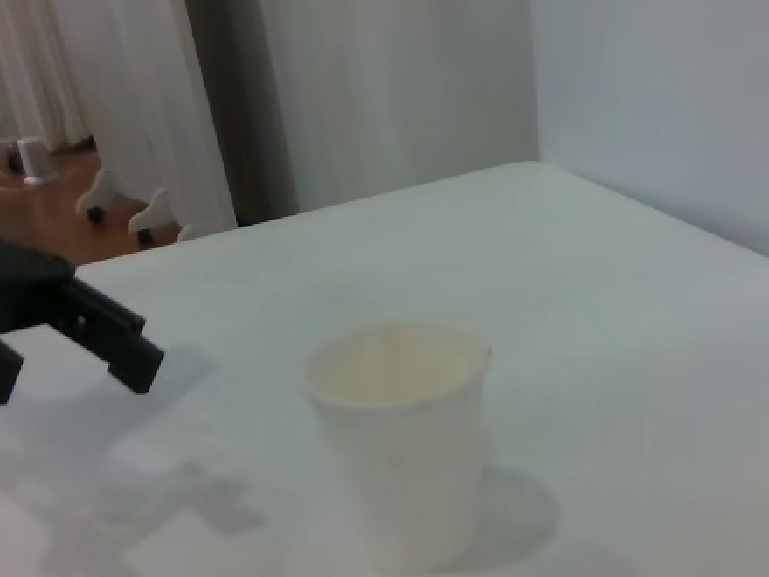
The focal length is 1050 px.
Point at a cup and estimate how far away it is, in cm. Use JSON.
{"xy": [427, 422], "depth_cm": 36.9}
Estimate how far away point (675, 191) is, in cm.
70.0
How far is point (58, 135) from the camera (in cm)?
255.9
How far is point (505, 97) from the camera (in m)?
1.05
